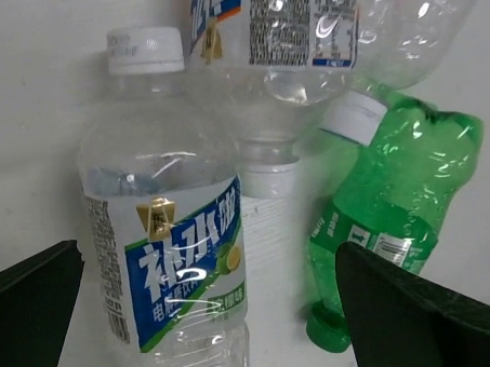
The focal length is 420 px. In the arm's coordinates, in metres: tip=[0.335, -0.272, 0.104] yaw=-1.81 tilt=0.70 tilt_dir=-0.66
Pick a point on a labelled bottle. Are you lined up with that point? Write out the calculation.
Labelled bottle: pixel (275, 8)
Spot straight below the gripper: (192, 232)
Error right in the picture: about 0.032 m
Error up in the picture: about 0.083 m
Picture right, in the arm's axes = (cos(yaw), sin(yaw)) = (cos(-1.81), sin(-1.81)) = (-0.237, -0.972)
Picture up, in the arm's axes = (-sin(yaw), cos(yaw)) = (0.972, -0.237)
Move = error right * picture right + error up * picture up = 0.032 * (-0.237, -0.972) + 0.083 * (0.972, -0.237) = (0.073, -0.051) m
New position = tip + move = (0.335, -0.272) + (0.073, -0.051) = (0.408, -0.323) m
Distance to move = sqrt(0.073^2 + (-0.051)^2) = 0.089 m
Lined up (within 0.02 m)? 0.089 >= 0.02, so no
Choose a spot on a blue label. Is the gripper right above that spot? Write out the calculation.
Blue label: pixel (171, 270)
Spot straight below the gripper: (192, 232)
Error right in the picture: about -0.010 m
Error up in the picture: about -0.016 m
Picture right, in the arm's axes = (cos(yaw), sin(yaw)) = (cos(-1.81), sin(-1.81)) = (-0.237, -0.972)
Picture up, in the arm's axes = (-sin(yaw), cos(yaw)) = (0.972, -0.237)
Move = error right * picture right + error up * picture up = -0.010 * (-0.237, -0.972) + (-0.016) * (0.972, -0.237) = (-0.013, 0.014) m
New position = tip + move = (0.335, -0.272) + (-0.013, 0.014) = (0.322, -0.258) m
Distance to move = sqrt((-0.013)^2 + 0.014^2) = 0.019 m
Lined up (within 0.02 m)? 0.019 < 0.02, so yes
